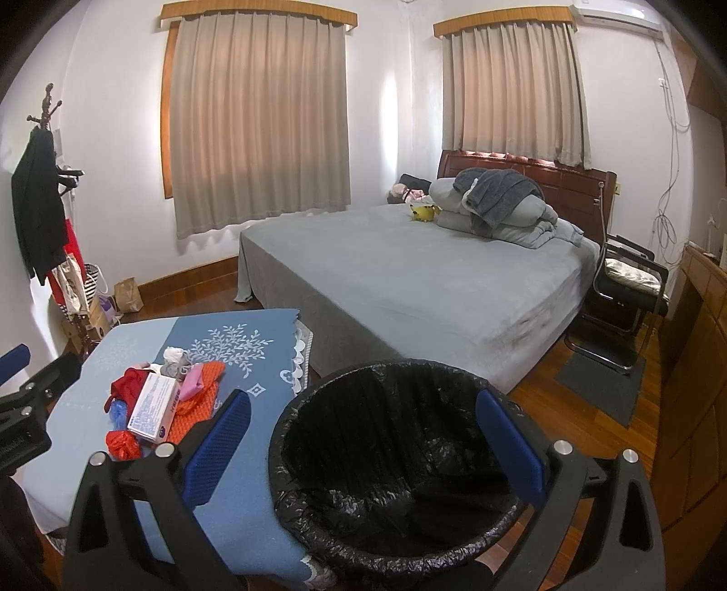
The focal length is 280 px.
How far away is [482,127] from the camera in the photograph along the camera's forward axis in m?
2.046

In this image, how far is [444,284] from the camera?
0.870 metres

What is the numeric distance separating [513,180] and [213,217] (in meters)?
2.157

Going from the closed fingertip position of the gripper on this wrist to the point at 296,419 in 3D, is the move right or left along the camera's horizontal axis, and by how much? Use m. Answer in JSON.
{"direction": "left", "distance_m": 0.093}

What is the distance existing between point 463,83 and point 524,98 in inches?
27.50

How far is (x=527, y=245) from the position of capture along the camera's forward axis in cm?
128.1

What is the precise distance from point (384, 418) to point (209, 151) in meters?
2.262

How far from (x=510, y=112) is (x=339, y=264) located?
219.5 cm

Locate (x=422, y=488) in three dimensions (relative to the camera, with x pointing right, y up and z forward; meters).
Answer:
(0.098, -0.303, 0.400)

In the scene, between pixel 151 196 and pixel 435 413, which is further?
pixel 151 196

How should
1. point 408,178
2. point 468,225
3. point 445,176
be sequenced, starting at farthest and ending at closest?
point 408,178 > point 445,176 > point 468,225

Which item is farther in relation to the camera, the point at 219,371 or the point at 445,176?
the point at 445,176

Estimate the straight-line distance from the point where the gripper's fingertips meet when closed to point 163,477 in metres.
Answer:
0.097

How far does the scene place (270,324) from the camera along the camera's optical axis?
0.599 m

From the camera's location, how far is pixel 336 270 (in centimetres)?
99.6

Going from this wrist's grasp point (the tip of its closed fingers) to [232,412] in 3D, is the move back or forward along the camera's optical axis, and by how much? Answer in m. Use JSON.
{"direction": "back", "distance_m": 0.031}

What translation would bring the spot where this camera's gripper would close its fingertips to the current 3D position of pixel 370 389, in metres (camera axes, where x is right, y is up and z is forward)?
(0.008, -0.091, 0.309)

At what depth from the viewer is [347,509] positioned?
368 millimetres

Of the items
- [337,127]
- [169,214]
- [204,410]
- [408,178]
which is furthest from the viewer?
[408,178]

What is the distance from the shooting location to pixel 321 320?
953mm

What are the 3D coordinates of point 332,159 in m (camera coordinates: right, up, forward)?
(-0.303, 1.411, 2.348)

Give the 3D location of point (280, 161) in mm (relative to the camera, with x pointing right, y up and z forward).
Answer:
(-726, 1275, 2084)

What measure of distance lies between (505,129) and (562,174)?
0.675 m

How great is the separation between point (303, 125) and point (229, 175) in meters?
0.799

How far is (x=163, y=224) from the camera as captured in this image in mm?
1752

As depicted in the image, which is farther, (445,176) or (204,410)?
(445,176)

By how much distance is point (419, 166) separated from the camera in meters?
2.929
